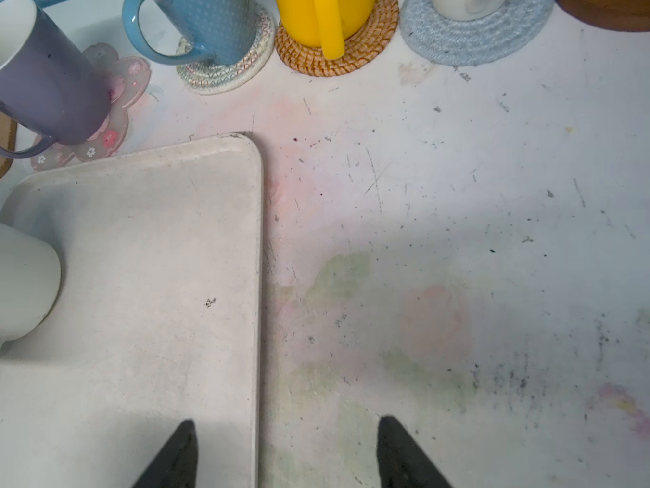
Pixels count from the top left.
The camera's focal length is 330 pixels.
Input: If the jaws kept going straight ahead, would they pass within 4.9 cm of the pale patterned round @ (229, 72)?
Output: no
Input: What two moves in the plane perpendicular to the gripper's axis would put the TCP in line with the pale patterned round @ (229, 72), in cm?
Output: left: 4.6; up: 8.8
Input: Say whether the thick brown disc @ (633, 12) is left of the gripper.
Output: no
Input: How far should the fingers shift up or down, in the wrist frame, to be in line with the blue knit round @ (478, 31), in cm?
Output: up: 11.3
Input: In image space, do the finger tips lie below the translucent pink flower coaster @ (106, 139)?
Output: yes
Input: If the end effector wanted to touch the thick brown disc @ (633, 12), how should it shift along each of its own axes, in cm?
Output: right: 23.1; up: 12.1; forward: 19.1
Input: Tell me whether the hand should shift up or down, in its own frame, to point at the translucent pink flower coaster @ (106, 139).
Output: up
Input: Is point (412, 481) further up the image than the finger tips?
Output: no
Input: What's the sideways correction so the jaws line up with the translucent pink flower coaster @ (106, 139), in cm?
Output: left: 17.4
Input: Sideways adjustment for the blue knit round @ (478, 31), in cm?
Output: right: 15.0
